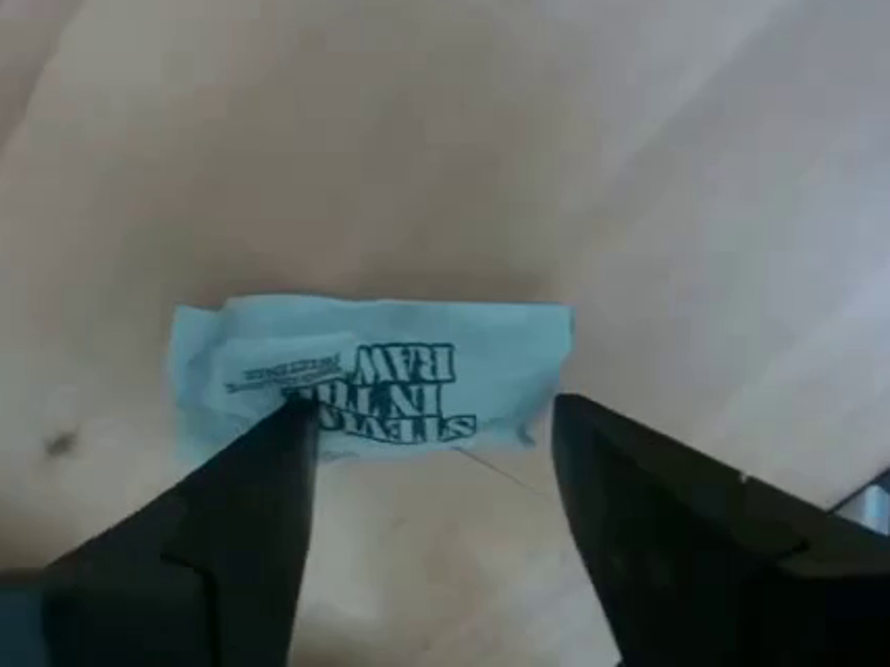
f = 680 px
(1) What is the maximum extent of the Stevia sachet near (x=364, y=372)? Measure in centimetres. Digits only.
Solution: 6
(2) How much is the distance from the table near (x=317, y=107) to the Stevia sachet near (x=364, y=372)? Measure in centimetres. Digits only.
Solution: 4
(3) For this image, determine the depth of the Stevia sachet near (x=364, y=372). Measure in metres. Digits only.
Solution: 0.10
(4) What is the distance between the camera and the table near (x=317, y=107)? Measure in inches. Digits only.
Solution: 3
